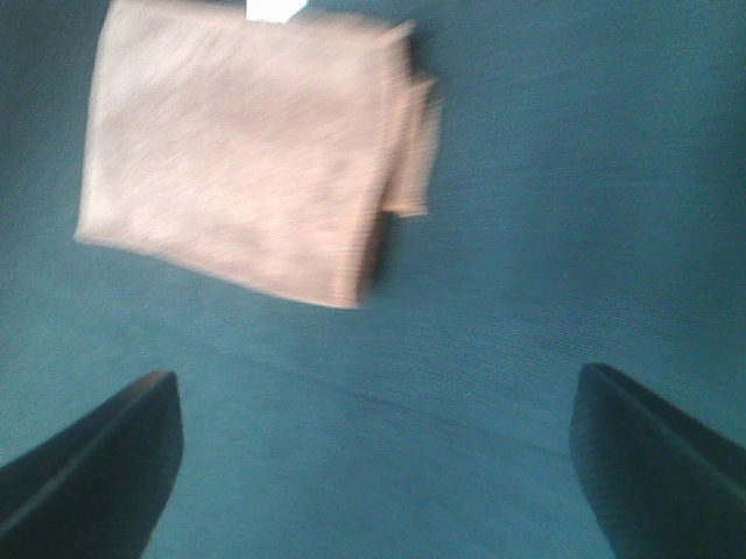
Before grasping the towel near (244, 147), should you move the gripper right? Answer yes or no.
No
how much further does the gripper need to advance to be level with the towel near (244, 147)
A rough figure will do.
Around 21 centimeters
